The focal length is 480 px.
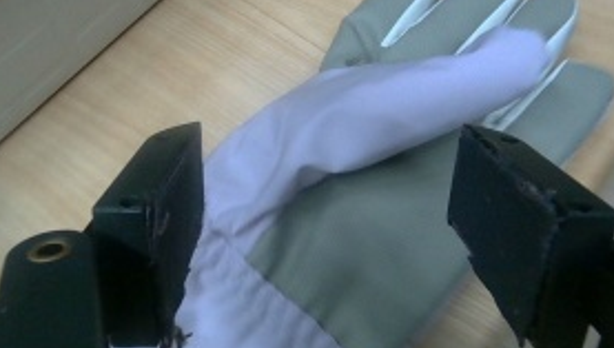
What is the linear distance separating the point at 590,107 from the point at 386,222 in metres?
0.10

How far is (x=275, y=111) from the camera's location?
18.3 cm

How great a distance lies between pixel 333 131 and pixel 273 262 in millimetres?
48

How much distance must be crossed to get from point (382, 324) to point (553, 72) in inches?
5.16

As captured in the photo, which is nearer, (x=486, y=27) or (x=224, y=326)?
(x=224, y=326)

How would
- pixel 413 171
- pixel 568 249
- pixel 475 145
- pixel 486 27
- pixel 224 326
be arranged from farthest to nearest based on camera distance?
1. pixel 486 27
2. pixel 413 171
3. pixel 224 326
4. pixel 475 145
5. pixel 568 249

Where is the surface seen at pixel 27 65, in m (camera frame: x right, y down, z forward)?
(-0.129, -0.050, 0.211)

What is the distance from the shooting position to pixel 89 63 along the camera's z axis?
246 mm

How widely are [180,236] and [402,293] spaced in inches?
3.87

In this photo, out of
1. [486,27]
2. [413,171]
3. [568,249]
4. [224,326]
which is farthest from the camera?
[486,27]

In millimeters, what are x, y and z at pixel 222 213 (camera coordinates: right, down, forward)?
(-30, 14, 172)

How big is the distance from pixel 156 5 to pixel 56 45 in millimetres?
65

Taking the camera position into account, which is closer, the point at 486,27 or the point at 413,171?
the point at 413,171

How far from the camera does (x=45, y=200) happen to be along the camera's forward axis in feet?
0.70

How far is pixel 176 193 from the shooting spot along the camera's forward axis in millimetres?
83

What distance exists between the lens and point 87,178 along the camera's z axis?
0.22 meters

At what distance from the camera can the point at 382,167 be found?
7.11 inches

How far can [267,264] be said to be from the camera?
0.533 feet

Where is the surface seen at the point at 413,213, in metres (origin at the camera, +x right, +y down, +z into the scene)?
(0.037, 0.014, 0.175)

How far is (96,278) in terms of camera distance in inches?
2.43

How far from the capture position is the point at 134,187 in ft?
0.25

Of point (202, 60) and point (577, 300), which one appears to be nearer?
point (577, 300)

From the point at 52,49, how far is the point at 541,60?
0.701 feet
